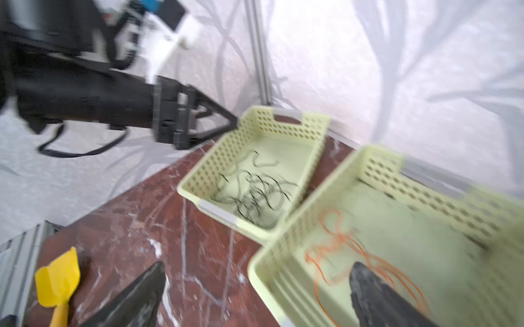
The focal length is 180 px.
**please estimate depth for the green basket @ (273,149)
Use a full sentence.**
The distance from the camera to the green basket @ (273,149) is 49.1 cm.

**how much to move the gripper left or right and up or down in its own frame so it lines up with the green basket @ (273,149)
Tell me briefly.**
You'd move 5.4 cm right and 9.9 cm down.

